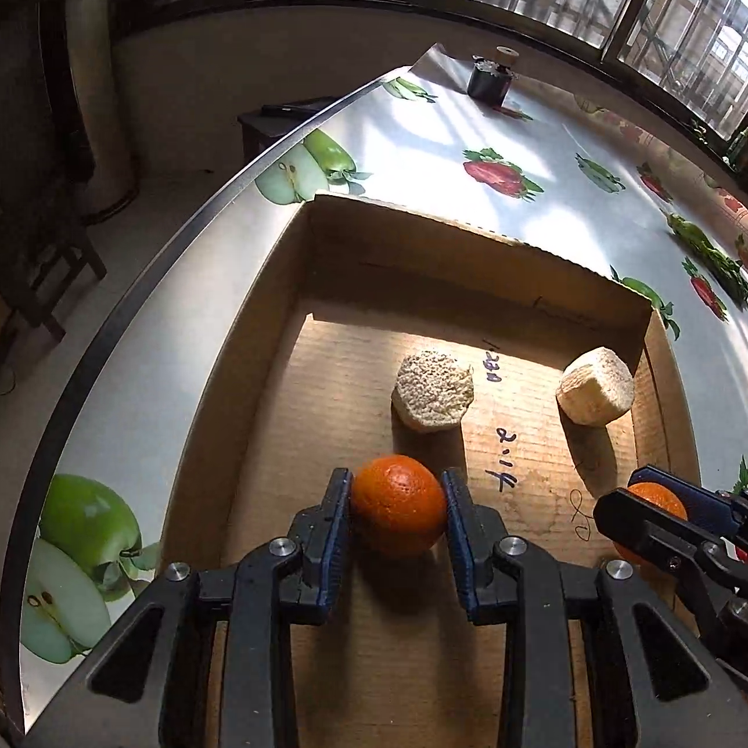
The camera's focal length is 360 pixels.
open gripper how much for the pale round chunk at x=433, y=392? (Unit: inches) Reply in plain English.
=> A gripper closing on the pale round chunk at x=433, y=392 needs an opening of about 1.1 in.
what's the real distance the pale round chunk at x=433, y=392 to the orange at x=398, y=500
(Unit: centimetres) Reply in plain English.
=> Measured point to point, the pale round chunk at x=433, y=392 and the orange at x=398, y=500 are 4.4 cm apart.
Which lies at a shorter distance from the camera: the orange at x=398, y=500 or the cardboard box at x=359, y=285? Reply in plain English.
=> Comparing the orange at x=398, y=500 with the cardboard box at x=359, y=285, the nearer to the camera is the orange.
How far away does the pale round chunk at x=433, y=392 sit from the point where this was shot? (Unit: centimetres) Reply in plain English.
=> The estimated depth of the pale round chunk at x=433, y=392 from the camera is 12.9 cm.
